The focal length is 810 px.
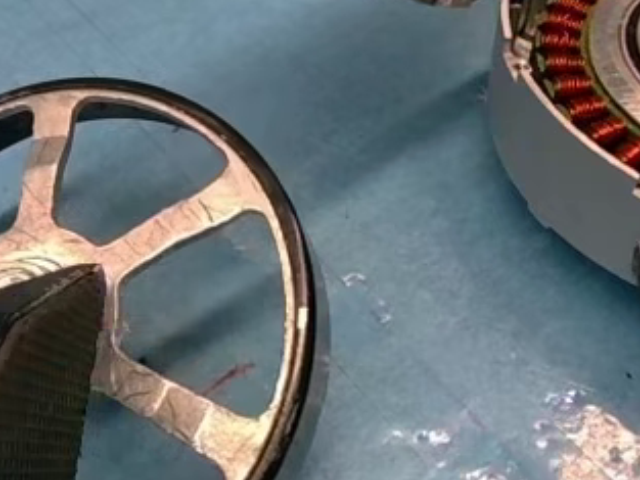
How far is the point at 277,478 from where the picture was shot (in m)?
0.103

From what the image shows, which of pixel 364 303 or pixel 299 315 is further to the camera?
pixel 364 303

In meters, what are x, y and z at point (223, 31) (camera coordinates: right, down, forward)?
(-0.023, -0.050, 0.189)

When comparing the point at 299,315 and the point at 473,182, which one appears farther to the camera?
the point at 473,182

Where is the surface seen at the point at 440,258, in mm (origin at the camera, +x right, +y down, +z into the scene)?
(23, 3, 153)

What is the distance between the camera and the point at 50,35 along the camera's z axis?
18.9 centimetres

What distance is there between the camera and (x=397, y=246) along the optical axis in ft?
0.507

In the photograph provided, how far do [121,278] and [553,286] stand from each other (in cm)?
8.0

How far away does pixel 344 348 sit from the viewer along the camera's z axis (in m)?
0.143

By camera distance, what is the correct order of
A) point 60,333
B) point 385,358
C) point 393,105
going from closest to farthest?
point 60,333
point 385,358
point 393,105

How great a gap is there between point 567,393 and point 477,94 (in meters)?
0.070

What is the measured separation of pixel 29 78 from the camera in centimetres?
18.0

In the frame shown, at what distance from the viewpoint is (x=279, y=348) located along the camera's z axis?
0.467 feet

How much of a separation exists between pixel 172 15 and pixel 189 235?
97 millimetres

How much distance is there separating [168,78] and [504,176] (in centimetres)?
7.7

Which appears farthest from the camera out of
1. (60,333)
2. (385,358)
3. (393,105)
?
(393,105)

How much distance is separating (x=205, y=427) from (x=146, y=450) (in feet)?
0.108

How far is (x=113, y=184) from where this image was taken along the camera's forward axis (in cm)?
16.2

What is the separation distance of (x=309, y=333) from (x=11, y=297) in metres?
0.039

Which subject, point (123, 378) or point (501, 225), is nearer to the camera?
point (123, 378)

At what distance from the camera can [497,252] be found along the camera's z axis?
0.154 metres

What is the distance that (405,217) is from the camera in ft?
0.520

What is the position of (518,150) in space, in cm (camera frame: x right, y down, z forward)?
(3.6, -1.6, 14.5)
